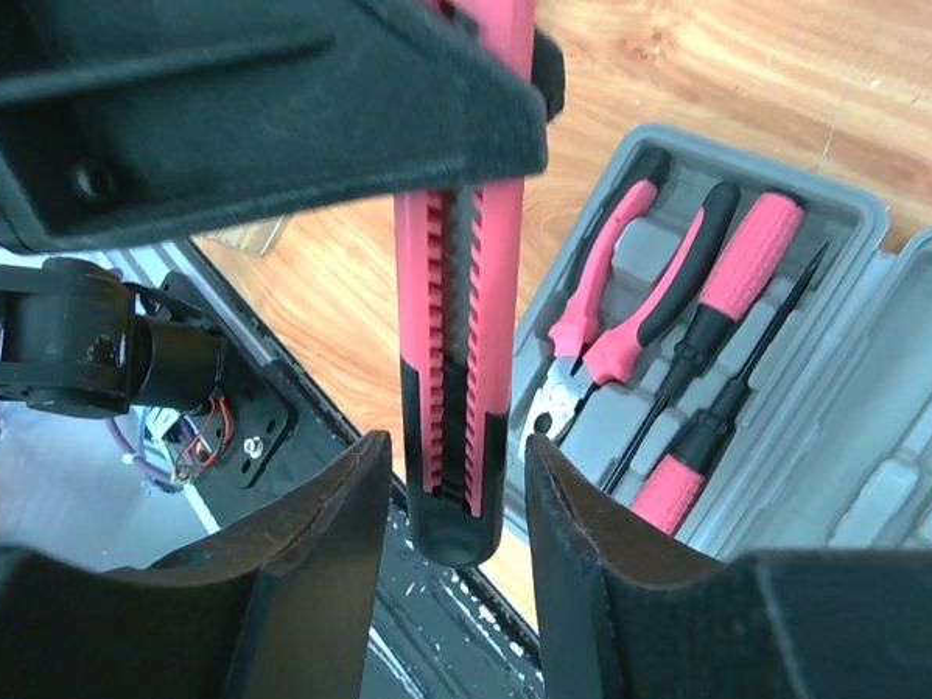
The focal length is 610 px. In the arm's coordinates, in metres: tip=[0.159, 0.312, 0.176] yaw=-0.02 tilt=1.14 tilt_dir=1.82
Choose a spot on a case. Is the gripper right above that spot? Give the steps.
Case: at (854, 450)
Spot straight below the gripper: (456, 448)
Error right in the picture ≈ 0.088 m
Error up in the picture ≈ 0.006 m
Picture right, in the arm's axes = (cos(yaw), sin(yaw)) = (cos(-0.02), sin(-0.02)) = (1.000, -0.020)
Picture up, in the arm's axes = (-sin(yaw), cos(yaw)) = (0.020, 1.000)
Move = error right × picture right + error up × picture up = 0.088 × (1.000, -0.020) + 0.006 × (0.020, 1.000) = (0.088, 0.004) m
New position = tip + move = (0.159, 0.312) + (0.088, 0.004) = (0.247, 0.316) m
Length of the move = √(0.088² + 0.004²) = 0.088 m
Lined up (within 0.02 m)? 0.088 ≥ 0.02, so no
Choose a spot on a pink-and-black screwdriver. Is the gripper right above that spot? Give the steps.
Pink-and-black screwdriver: at (755, 249)
Spot straight below the gripper: (456, 448)
Error right in the picture ≈ 0.060 m
Error up in the picture ≈ 0.088 m
Picture right, in the arm's axes = (cos(yaw), sin(yaw)) = (cos(-0.02), sin(-0.02)) = (1.000, -0.020)
Picture up, in the arm's axes = (-sin(yaw), cos(yaw)) = (0.020, 1.000)
Move = error right × picture right + error up × picture up = 0.060 × (1.000, -0.020) + 0.088 × (0.020, 1.000) = (0.062, 0.087) m
New position = tip + move = (0.159, 0.312) + (0.062, 0.087) = (0.221, 0.399) m
Length of the move = √(0.062² + 0.087²) = 0.107 m
Lined up (within 0.02 m)? 0.107 ≥ 0.02, so no
